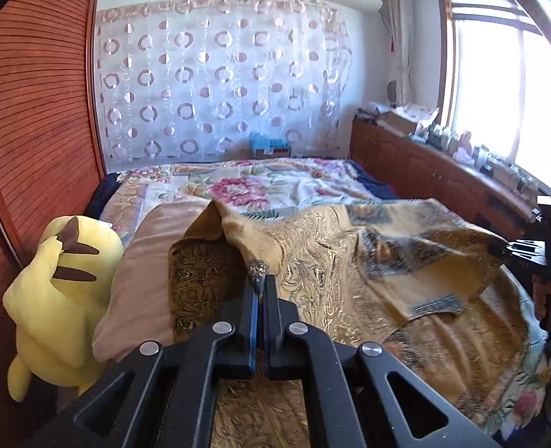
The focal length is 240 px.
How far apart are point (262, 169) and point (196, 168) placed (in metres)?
0.360

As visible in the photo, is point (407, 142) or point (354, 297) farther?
point (407, 142)

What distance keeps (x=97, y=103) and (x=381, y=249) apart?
214.3 cm

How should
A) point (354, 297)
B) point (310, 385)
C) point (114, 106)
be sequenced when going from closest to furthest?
point (310, 385) → point (354, 297) → point (114, 106)

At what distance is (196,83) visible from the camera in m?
1.537

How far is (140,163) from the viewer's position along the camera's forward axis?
5.673 feet

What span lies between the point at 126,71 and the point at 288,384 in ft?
6.872

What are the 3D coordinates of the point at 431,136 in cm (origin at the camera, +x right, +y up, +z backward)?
(127.6, 69.9, -150.8)

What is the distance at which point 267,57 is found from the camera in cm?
156.9

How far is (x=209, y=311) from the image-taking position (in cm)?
21.6

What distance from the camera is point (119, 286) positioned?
0.764 feet

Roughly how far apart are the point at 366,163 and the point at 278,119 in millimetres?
895

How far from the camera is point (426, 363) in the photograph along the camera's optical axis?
18.7cm

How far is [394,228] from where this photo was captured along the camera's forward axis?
0.394m

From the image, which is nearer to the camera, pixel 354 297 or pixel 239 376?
pixel 239 376

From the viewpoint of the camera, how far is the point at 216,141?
6.055ft

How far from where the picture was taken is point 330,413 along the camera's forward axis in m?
0.042

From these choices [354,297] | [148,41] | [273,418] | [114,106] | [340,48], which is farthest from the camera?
[340,48]

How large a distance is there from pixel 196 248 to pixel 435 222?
0.460 metres

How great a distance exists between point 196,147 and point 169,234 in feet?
5.693

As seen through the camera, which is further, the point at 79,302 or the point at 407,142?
the point at 407,142

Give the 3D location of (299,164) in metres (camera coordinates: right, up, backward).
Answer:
(0.145, 0.348, -1.346)

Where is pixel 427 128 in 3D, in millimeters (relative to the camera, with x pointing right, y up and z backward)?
(1237, 764, -1502)
